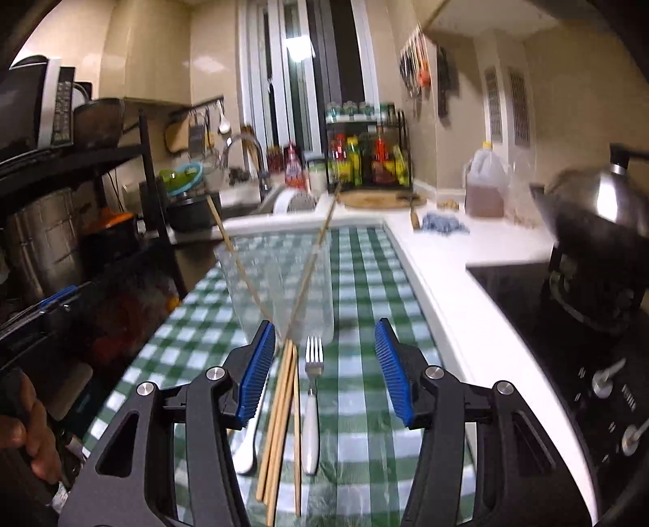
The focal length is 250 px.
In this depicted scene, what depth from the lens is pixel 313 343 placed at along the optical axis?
359 millimetres

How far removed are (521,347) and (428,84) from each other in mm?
889

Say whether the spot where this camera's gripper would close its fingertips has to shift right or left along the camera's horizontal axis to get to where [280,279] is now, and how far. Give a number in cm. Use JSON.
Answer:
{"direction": "left", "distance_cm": 5.8}

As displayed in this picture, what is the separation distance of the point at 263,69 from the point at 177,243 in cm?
116.5

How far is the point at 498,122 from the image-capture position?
60.6cm

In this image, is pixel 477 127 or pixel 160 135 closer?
pixel 477 127

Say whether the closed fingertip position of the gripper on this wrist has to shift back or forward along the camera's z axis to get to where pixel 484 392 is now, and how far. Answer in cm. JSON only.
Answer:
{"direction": "back", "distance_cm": 6.4}

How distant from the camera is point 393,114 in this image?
1.039 meters

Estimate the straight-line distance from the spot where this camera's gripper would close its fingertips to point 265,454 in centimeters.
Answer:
18.5

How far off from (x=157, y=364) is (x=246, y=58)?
63.94 inches

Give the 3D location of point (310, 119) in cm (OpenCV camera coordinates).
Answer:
(-8.1, -83.3, 124.8)

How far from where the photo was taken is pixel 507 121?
0.559 metres

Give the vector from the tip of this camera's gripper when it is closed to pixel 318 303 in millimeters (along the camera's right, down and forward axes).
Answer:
(-9, 15, 208)

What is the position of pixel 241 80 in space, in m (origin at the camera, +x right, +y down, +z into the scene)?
(-0.489, -1.101, 1.118)

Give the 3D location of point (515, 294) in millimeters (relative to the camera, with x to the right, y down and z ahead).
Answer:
(305, 46, 310)

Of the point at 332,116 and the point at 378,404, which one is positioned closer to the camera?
the point at 378,404

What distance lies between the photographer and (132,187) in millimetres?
952

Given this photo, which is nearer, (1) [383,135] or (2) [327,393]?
(2) [327,393]

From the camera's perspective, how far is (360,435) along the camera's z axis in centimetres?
21.8

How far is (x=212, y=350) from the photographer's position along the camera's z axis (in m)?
0.355

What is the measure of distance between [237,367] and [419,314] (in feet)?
1.216

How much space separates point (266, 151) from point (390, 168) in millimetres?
752

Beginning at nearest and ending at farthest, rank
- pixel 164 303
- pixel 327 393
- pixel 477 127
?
pixel 327 393, pixel 477 127, pixel 164 303

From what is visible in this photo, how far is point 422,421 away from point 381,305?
378mm

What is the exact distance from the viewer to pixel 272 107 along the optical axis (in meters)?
1.244

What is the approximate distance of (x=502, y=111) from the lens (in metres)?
0.563

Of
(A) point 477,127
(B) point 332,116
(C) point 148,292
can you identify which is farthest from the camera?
(B) point 332,116
